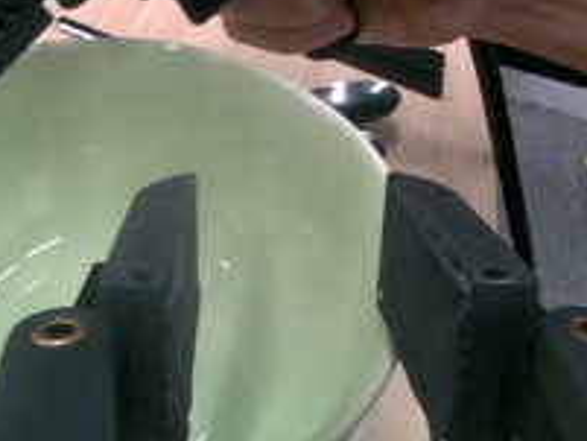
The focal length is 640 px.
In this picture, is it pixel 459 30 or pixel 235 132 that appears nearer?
pixel 235 132

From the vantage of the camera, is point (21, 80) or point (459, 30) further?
point (459, 30)

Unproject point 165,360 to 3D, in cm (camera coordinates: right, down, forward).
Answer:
(-1.5, 1.6, 7.1)

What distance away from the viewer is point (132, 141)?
6.94 inches

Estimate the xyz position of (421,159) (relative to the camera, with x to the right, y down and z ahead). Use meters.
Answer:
(0.064, -0.032, 0.330)

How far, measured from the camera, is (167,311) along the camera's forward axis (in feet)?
0.23

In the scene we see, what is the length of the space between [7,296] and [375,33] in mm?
143

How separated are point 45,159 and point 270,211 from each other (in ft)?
0.21

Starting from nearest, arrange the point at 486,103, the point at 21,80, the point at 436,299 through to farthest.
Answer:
the point at 436,299, the point at 21,80, the point at 486,103

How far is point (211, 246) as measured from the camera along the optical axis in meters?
0.19

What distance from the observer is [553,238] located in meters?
1.37

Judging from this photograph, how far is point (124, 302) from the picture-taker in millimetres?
70

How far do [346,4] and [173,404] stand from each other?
0.16 m

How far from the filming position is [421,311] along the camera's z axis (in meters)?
0.09

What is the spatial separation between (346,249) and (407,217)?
0.221 ft

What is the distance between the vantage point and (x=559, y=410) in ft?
0.22

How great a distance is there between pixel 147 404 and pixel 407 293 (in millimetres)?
39

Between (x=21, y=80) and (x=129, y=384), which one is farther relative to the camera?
(x=21, y=80)

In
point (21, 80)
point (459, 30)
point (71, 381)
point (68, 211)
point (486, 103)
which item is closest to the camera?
point (71, 381)

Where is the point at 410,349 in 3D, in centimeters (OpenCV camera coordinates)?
(1.6, 1.8, 9.2)

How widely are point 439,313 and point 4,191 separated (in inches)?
5.17

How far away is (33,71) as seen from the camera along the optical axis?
0.517ft

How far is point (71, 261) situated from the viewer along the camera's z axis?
180 millimetres
